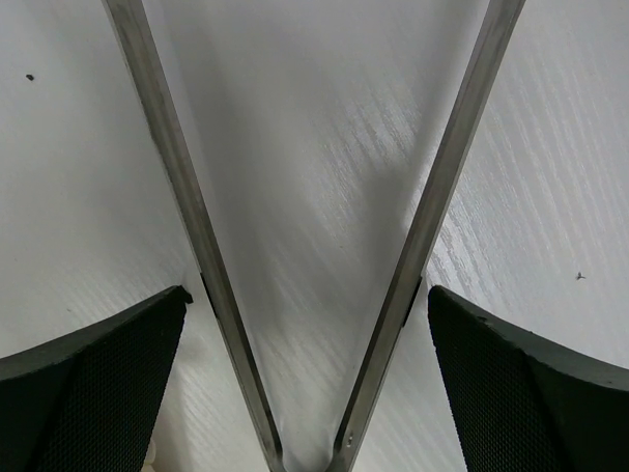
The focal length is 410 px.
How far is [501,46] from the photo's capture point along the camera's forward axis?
0.432 feet

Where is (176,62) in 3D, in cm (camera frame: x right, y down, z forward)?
(-4.4, -5.5, 12.9)

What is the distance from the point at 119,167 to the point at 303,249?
0.226ft

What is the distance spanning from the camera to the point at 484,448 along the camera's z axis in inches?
3.99

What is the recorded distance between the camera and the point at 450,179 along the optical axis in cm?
14.3

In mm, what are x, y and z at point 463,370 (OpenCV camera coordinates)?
(42, 38, 115)

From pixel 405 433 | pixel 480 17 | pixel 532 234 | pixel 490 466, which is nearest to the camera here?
pixel 490 466

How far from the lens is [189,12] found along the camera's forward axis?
125 mm

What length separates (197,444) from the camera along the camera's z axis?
0.548ft

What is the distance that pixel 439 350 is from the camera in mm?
135

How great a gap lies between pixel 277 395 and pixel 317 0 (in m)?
0.143

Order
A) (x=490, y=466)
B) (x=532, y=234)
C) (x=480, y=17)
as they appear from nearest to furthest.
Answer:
(x=490, y=466), (x=480, y=17), (x=532, y=234)

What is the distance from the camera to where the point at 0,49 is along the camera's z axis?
0.413ft

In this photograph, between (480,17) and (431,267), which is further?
(431,267)

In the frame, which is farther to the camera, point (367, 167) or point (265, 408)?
point (265, 408)

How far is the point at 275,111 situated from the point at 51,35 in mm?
73

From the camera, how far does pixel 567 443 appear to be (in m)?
0.069

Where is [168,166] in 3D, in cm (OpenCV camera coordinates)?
(-5.0, -2.4, 13.7)

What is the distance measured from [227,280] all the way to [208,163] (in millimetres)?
43

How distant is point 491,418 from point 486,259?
6.7 cm

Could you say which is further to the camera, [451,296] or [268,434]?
[268,434]

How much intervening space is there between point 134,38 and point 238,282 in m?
0.087

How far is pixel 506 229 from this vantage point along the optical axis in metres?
0.148
